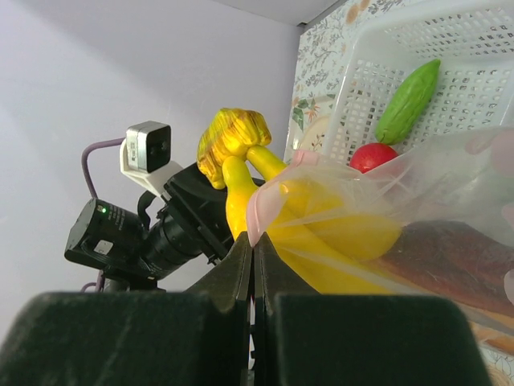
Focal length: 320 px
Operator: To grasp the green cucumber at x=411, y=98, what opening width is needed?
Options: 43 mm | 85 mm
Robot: 43 mm
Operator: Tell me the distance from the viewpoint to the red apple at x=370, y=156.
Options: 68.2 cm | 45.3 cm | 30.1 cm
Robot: 45.3 cm
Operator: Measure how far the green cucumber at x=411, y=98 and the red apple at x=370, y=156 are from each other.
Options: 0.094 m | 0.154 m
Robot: 0.094 m
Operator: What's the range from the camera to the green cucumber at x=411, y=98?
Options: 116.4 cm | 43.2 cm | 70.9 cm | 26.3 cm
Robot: 43.2 cm
